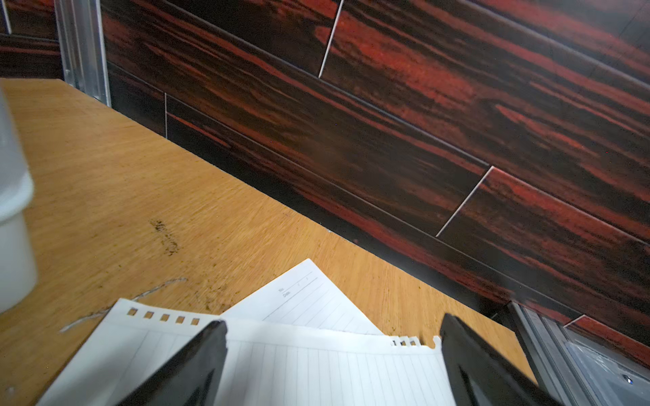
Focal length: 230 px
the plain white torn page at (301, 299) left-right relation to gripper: left
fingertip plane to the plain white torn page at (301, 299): 83 millimetres
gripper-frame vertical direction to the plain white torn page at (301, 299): down
